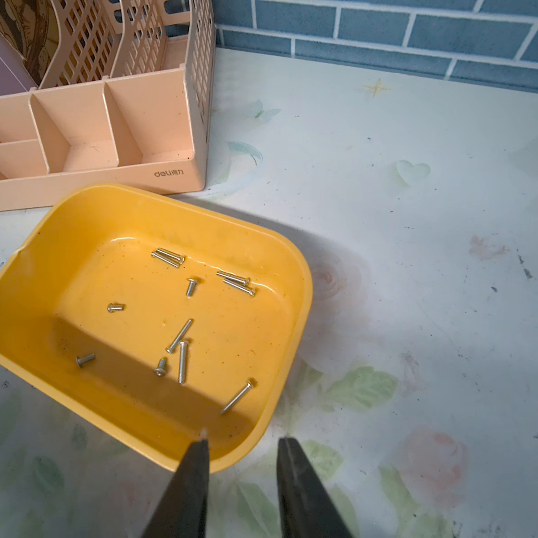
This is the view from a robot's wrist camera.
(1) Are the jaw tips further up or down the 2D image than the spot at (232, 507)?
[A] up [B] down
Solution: [A] up
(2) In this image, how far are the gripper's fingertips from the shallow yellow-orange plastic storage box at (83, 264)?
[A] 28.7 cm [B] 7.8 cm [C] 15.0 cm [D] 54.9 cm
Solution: [A] 28.7 cm
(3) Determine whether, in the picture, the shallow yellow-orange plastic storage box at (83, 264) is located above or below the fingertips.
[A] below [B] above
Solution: [B] above
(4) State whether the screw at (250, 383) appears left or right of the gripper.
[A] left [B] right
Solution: [B] right
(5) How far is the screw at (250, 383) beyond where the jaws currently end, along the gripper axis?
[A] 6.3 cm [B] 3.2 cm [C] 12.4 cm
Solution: [C] 12.4 cm
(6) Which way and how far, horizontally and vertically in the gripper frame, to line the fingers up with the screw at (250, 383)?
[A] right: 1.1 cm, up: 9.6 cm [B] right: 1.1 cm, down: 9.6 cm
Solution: [B] right: 1.1 cm, down: 9.6 cm
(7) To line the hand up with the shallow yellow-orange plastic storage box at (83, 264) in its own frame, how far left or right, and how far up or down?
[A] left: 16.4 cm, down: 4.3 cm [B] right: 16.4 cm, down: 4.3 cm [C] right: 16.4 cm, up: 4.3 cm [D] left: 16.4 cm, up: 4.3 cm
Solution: [A] left: 16.4 cm, down: 4.3 cm
